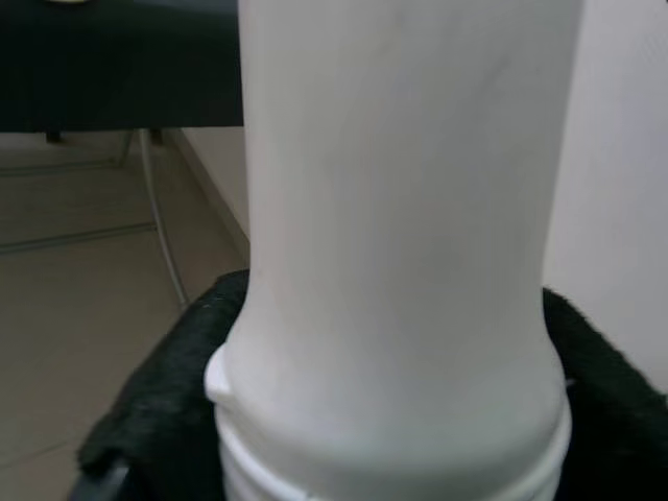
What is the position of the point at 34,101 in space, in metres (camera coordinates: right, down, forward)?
(-0.226, -0.110, 0.314)

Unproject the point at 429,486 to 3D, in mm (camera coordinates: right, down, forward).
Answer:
(12, 32, 57)

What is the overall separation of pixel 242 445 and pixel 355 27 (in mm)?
57

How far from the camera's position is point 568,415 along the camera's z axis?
6.3 centimetres

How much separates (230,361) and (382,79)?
1.72 inches

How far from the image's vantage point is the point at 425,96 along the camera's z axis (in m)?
0.053

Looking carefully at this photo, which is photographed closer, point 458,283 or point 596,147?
point 458,283

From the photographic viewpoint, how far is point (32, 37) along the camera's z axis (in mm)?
275

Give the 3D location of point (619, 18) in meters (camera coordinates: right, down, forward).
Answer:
(0.266, -0.218, 0.398)

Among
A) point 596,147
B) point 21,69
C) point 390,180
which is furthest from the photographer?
point 596,147

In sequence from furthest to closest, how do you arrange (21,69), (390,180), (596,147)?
(596,147) → (21,69) → (390,180)

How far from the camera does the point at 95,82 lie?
1.061ft

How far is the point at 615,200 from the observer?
0.433 meters

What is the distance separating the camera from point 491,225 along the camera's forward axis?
0.061 metres

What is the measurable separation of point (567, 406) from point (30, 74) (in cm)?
37.0

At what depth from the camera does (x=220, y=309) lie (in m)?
0.073

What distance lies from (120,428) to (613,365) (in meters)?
0.070

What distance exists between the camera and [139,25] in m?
0.308

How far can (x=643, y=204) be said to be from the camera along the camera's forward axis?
1.365 ft

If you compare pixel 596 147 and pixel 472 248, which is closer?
pixel 472 248

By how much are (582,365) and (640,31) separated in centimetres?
46.2

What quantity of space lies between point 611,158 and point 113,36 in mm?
462

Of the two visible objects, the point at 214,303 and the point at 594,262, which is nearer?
the point at 214,303
